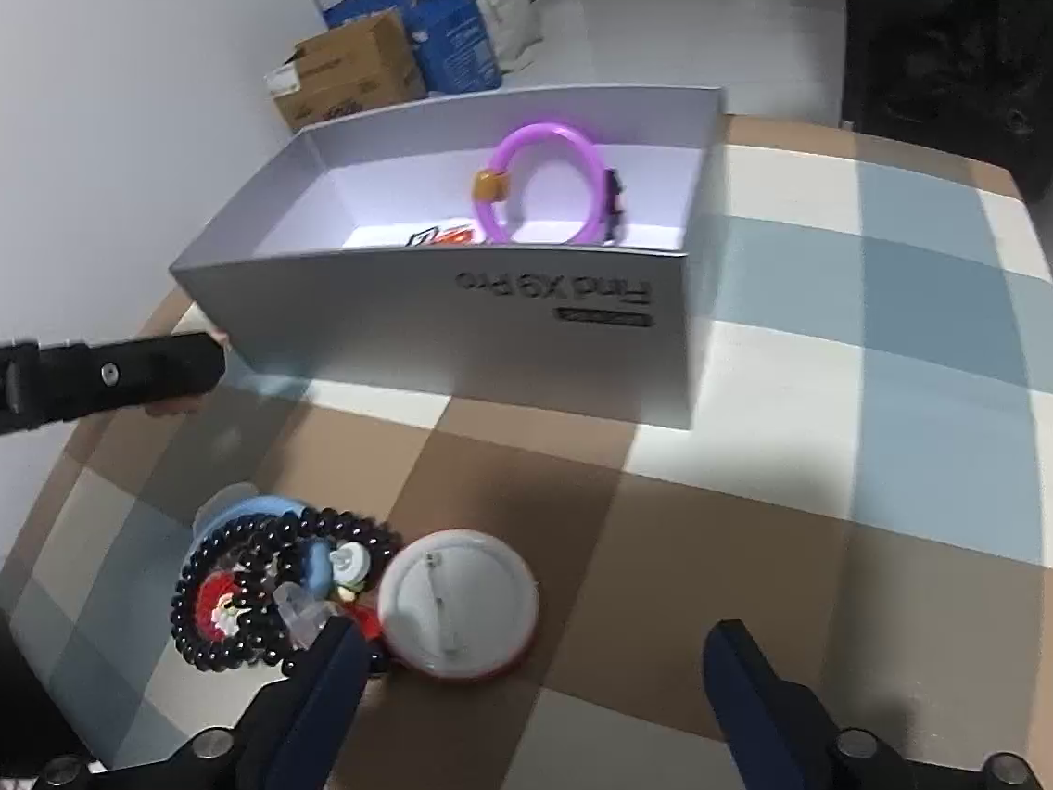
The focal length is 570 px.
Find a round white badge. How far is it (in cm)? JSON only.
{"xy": [458, 599], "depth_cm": 14.2}
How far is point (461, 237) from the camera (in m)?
0.22
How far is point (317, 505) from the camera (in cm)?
17.6
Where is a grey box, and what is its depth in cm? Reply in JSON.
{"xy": [602, 331], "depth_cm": 13.4}
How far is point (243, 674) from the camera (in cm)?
15.0
